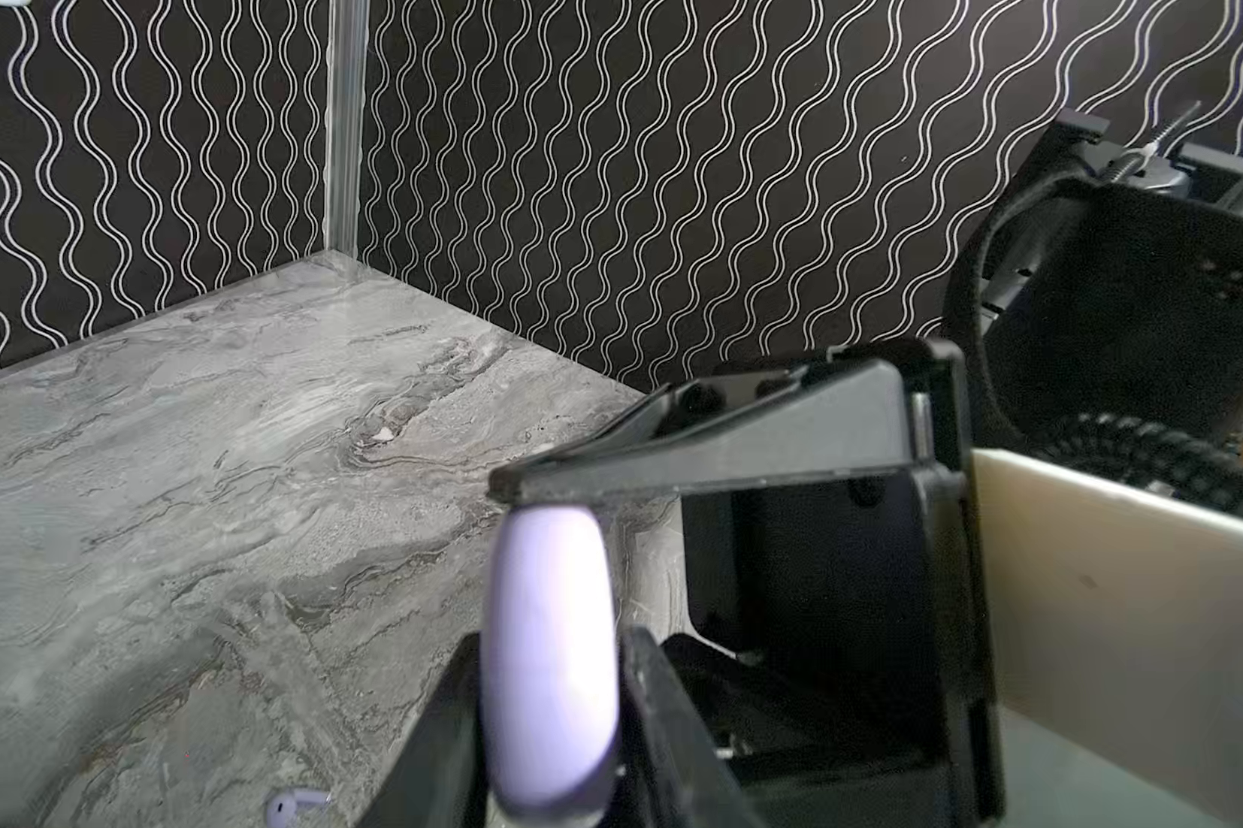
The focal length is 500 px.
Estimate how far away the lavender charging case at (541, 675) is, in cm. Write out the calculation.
Physical size ≈ 2.1 cm
Endpoints: (479, 677), (618, 674)
Size in pixels = sqrt((618 - 479)^2 + (677 - 674)^2) = 139 px
Distance = focal length * physical size / size in pixels = 500 * 2.1 / 139 = 7.6 cm
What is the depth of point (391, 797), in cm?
6.0
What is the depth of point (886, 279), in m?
0.620
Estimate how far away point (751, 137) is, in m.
0.609
